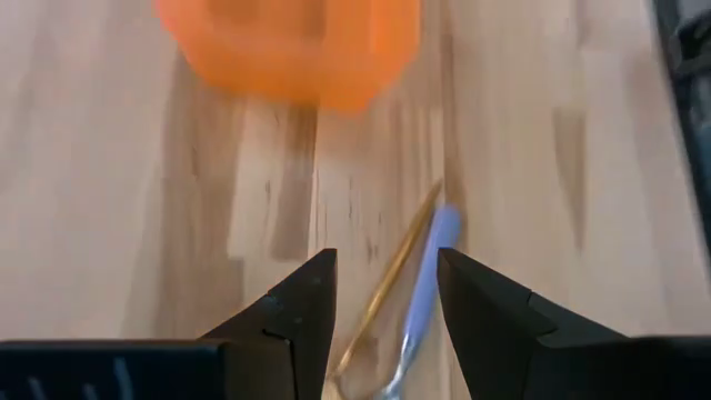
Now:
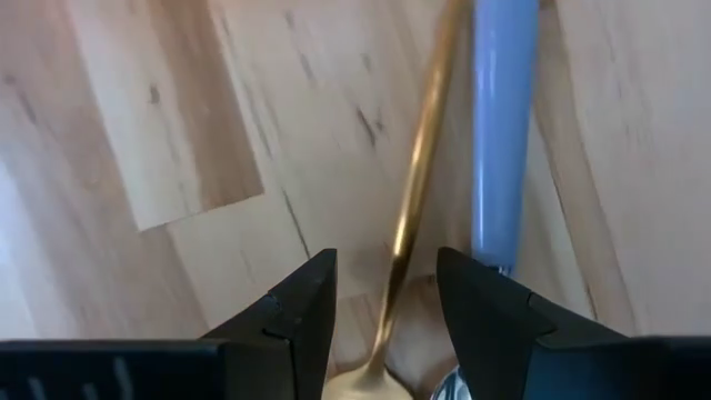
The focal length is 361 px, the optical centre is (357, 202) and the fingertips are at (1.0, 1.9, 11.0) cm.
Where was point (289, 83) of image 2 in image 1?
[339, 213]
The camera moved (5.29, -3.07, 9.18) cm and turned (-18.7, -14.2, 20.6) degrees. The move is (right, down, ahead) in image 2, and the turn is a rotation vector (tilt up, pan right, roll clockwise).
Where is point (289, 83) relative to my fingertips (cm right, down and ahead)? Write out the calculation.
Match in image 1: (339, 213)
Lens distortion: small
Corrected for the turn = (339, 213) rotated by (18.7, 14.2, -20.6) degrees = (413, 82)
Parallax in x = 413 − 289 = 124 px
Pixels from centre = 413 − 357 = 56 px
Depth = (focal length × move right − pixels from centre × move ahead) ÷ parallax = (361 × 5.29 − 56 × 9.18) ÷ 124 = (1909.69 − 514.08) ÷ 124 = 1395.61 ÷ 124 = 11.3 cm
Right of the camera = (x − centre x) × depth ÷ focal length = (289 − 357) × 11.3 ÷ 361 = -2.1 cm
Down from the camera = (y − centre y) × depth ÷ focal length = (83 − 202) × 11.3 ÷ 361 = -3.7 cm
Offset = (right, down, depth) − fingertips = (-2.1, -3.7, 11.3) − (1.0, 1.9, 11.0) = (-3.1, -5.6, 0.3) cm
Is that point where the fingertips would close? no
